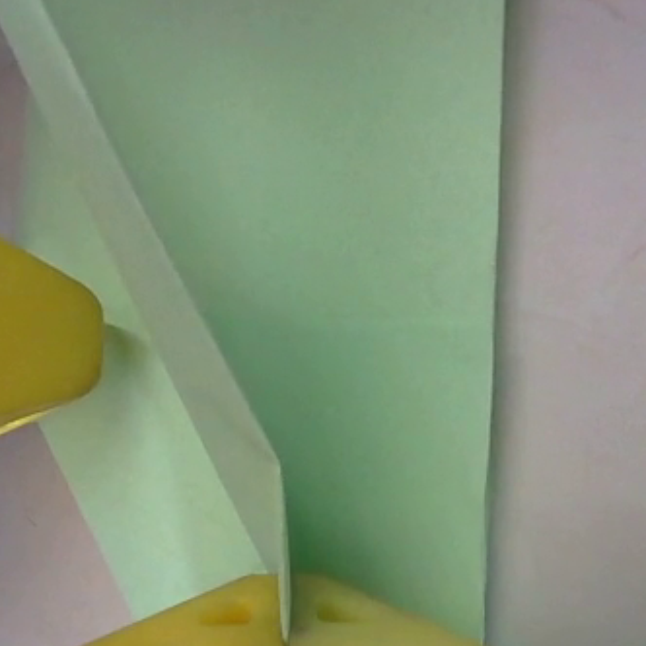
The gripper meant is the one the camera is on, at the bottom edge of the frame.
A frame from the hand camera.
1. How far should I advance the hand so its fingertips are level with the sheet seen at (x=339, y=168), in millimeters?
I'd say 29 millimeters.
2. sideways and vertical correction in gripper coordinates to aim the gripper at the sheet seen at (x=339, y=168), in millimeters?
The gripper should go 6 millimeters to the right and 48 millimeters up.
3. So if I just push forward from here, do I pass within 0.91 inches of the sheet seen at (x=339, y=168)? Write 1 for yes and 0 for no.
0
